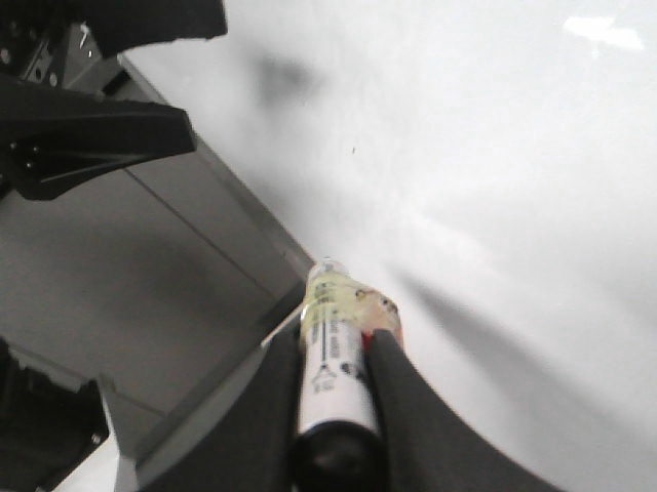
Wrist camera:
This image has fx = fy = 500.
1. Out of the marker located at <331, 359> and the spot at pixel <617, 422>, which one is the farther away?
(1) the spot at pixel <617, 422>
(2) the marker located at <331, 359>
(1)
2. Out of the spot at pixel <568, 207> and the spot at pixel <271, 397>, which one is the farther away?
(1) the spot at pixel <568, 207>
(2) the spot at pixel <271, 397>
(1)
3. Out of the spot at pixel <554, 466> and the spot at pixel <167, 59>, which one is the farther away?
(1) the spot at pixel <554, 466>
(2) the spot at pixel <167, 59>
(2)
4. Out of the spot at pixel <520, 148> and the spot at pixel <607, 32>, which one is the farther away?
(1) the spot at pixel <607, 32>
(2) the spot at pixel <520, 148>
(2)
5. Determine the distance from the spot at pixel <568, 207> to the marker located at <331, 359>.
(1) 200 mm
(2) 116 mm
(2)
6. What's the as-the-crow-flies distance from the spot at pixel <271, 397> to the spot at pixel <617, 422>?
(1) 510 mm
(2) 272 mm
(3) 146 mm
(4) 78 mm
(3)
7. How far does the spot at pixel <554, 466> sit from the spot at pixel <607, 32>?
(1) 105 mm
(2) 161 mm
(2)
8. How far from the spot at pixel <520, 148> is the spot at pixel <167, 59>?
(1) 495 mm
(2) 334 mm
(1)
